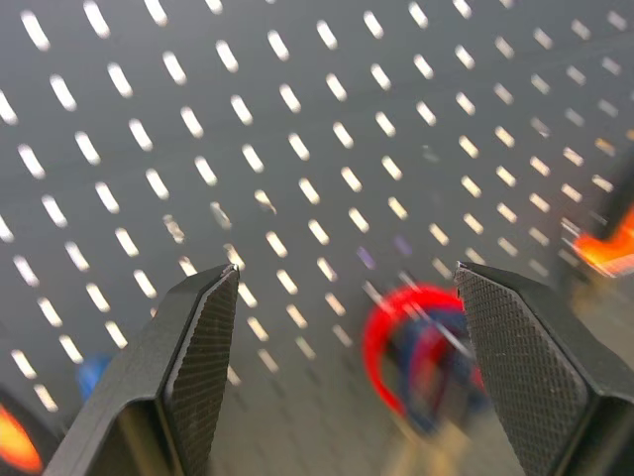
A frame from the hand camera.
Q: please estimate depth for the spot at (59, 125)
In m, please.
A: 0.15 m
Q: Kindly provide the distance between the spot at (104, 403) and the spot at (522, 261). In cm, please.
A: 21 cm
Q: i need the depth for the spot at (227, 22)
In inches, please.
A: 6 in
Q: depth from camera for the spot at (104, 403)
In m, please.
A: 0.06 m
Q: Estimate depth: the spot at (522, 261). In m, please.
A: 0.21 m
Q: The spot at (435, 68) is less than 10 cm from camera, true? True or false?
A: False
